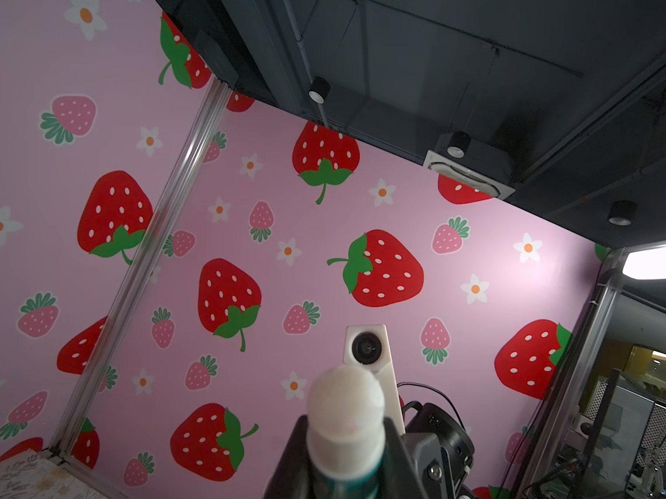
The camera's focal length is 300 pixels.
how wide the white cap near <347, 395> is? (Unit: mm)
17 mm

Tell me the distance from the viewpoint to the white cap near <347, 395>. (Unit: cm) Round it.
7 cm

